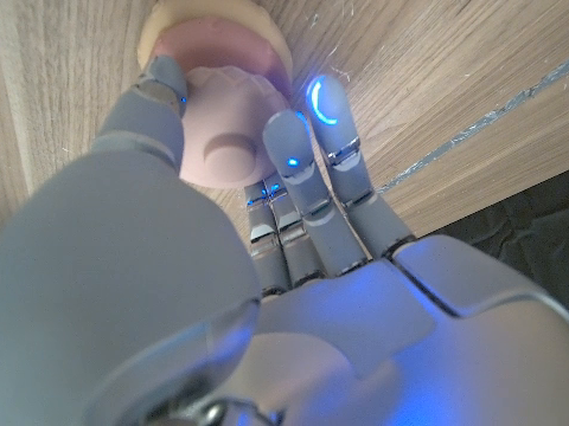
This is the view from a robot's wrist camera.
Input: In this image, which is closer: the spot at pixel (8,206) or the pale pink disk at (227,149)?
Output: The pale pink disk at (227,149) is closer to the camera.
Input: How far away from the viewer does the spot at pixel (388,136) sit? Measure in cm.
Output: That's 25.9 centimetres.
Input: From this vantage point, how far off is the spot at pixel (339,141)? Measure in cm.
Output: 10.4 centimetres.
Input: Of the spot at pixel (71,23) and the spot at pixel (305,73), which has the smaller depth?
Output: The spot at pixel (71,23) sits closer.
